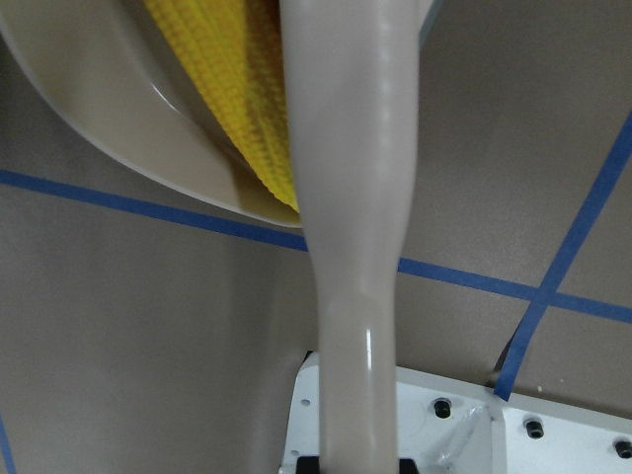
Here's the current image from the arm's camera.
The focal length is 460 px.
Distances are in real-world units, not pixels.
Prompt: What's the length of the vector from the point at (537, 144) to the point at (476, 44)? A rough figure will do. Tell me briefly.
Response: About 6 cm apart.

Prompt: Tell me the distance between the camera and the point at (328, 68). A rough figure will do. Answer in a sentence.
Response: I'd say 12 cm.

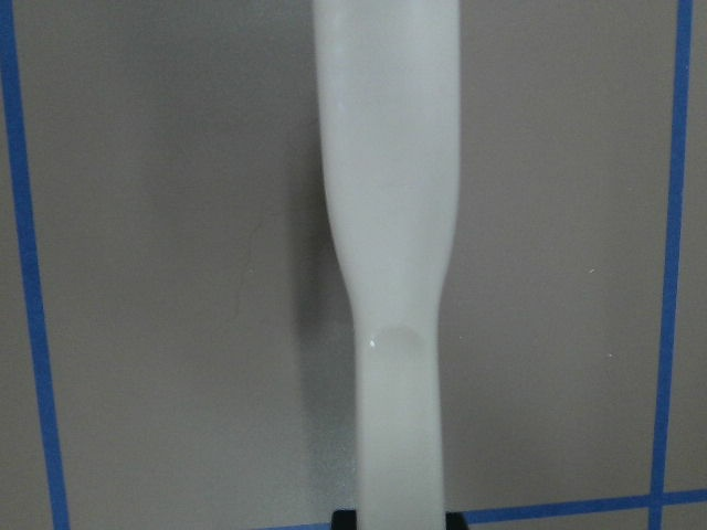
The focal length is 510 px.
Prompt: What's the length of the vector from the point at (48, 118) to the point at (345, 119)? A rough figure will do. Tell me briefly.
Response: About 25 cm apart.

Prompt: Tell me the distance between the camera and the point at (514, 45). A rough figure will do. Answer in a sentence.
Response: I'd say 31 cm.

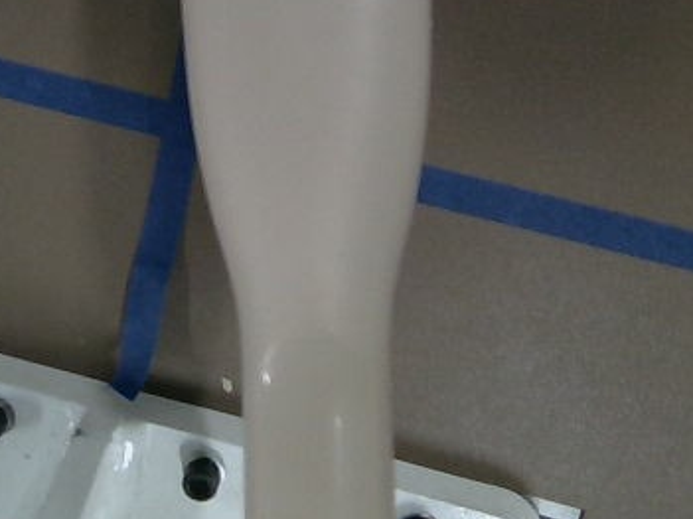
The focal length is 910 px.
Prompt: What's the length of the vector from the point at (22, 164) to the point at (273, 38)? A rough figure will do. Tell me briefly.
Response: About 14 cm apart.

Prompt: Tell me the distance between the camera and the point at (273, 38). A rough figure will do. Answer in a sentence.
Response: I'd say 12 cm.

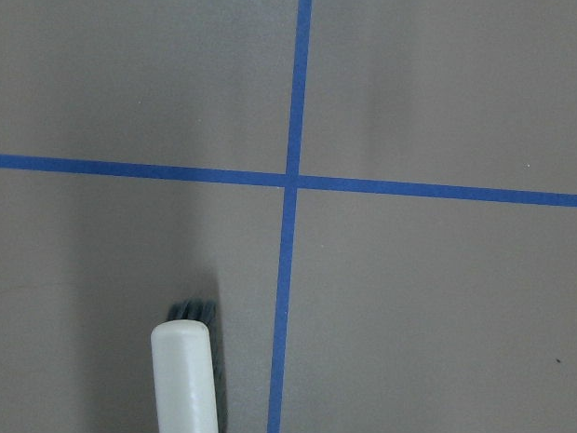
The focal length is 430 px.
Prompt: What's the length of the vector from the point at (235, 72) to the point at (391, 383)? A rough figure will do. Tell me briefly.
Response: About 27 cm apart.

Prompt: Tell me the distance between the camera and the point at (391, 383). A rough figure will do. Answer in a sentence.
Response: I'd say 35 cm.

